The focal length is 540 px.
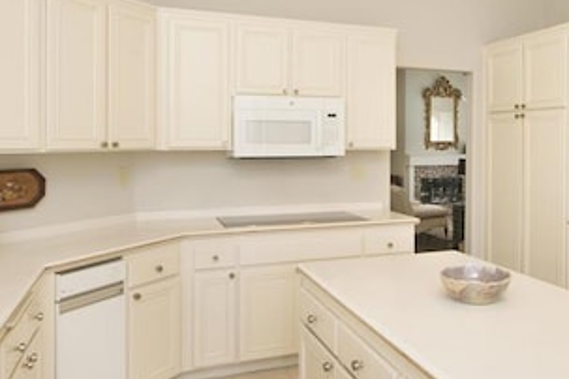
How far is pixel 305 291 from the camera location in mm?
2335

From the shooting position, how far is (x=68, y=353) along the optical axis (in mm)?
2789

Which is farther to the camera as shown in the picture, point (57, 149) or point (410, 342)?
point (57, 149)

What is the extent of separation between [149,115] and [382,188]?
1.79 m

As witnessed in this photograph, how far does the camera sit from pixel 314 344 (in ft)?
7.29

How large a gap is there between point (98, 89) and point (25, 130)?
19.1 inches

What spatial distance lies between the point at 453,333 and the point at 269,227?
2.09m

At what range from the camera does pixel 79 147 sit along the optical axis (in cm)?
308

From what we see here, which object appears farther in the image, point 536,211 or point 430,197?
point 430,197

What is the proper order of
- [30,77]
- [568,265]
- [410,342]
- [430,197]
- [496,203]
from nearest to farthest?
[410,342], [30,77], [568,265], [496,203], [430,197]

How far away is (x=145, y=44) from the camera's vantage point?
3.46 metres

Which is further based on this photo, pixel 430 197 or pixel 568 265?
pixel 430 197

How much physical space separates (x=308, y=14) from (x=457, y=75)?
2486 millimetres

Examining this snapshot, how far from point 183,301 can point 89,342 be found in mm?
670

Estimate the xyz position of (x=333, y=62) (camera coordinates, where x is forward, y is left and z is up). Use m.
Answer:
(3.76, -0.36, 0.89)

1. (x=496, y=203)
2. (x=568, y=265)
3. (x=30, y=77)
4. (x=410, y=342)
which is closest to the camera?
(x=410, y=342)

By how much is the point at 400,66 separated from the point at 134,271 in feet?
8.17

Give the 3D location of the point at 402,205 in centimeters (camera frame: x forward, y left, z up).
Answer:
(494, -111, -15)

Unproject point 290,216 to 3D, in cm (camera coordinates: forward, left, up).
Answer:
(398, -7, -19)

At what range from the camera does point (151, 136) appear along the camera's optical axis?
353 centimetres

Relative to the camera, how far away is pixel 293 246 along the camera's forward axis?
356cm

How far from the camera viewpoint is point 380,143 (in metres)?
3.90

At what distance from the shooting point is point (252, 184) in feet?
13.2
